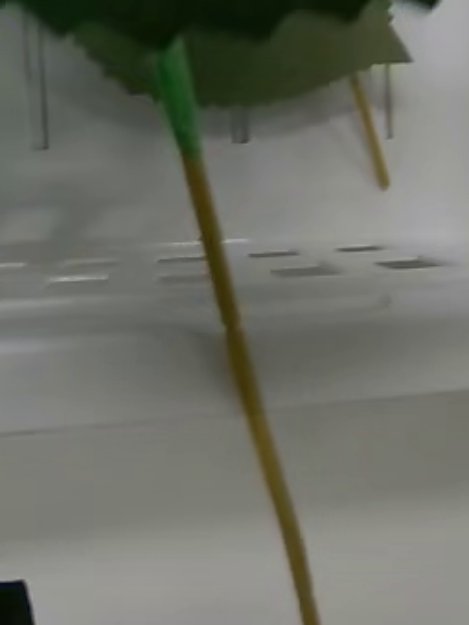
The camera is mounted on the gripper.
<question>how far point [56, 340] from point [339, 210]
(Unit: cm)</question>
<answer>13.1</answer>
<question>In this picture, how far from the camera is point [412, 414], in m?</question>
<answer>0.249</answer>
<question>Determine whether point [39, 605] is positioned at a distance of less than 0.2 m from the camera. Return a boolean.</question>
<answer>False</answer>
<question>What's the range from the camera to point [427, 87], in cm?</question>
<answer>22.9</answer>
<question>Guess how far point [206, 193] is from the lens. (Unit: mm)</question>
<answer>221</answer>
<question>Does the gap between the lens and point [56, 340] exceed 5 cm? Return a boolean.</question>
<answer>True</answer>
